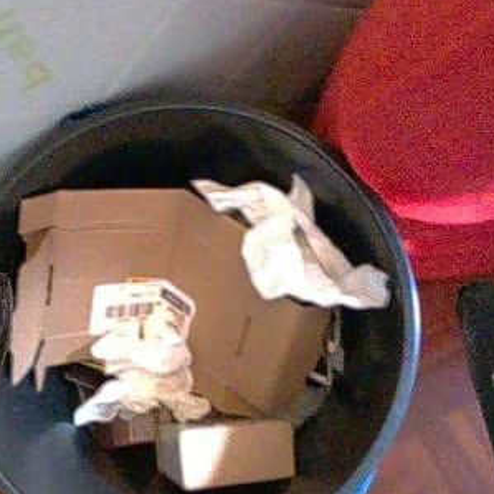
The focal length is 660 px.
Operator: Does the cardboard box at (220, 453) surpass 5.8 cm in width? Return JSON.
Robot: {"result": false}
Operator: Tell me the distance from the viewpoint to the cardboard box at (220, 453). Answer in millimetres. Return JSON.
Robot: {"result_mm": 462}
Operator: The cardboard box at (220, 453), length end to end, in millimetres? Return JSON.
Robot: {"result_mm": 105}
